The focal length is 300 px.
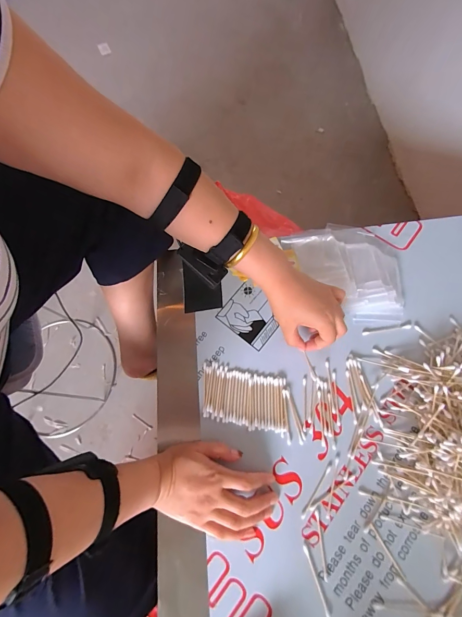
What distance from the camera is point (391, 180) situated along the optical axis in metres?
1.115

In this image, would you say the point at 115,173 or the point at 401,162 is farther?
the point at 401,162

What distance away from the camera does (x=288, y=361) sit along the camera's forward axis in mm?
450

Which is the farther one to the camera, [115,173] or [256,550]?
[256,550]

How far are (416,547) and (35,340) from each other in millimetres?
641

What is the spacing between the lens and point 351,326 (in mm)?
466

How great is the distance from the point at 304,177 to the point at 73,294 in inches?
38.62

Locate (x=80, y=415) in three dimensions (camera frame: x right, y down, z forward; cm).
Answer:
(-44.2, 31.5, 87.9)

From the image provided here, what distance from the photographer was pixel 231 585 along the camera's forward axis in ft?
1.214

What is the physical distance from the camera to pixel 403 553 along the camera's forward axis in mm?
371

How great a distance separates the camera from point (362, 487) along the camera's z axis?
396 millimetres

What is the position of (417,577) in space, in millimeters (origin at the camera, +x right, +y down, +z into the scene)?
(220, 315, 363)

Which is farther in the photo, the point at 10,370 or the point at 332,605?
the point at 10,370

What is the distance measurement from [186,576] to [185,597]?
0.019 m

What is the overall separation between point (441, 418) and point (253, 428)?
239 millimetres

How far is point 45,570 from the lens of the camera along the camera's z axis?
0.226 metres

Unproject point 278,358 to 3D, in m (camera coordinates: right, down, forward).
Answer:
(0.071, 0.075, 0.454)

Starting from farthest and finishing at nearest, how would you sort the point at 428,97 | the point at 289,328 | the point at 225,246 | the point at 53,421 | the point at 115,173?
the point at 428,97, the point at 53,421, the point at 289,328, the point at 225,246, the point at 115,173

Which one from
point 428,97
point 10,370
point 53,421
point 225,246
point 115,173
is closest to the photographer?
point 115,173

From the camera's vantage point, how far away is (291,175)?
4.021 feet

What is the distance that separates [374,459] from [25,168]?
504mm

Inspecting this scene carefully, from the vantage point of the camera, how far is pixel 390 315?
1.525 ft

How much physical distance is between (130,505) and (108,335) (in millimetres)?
705
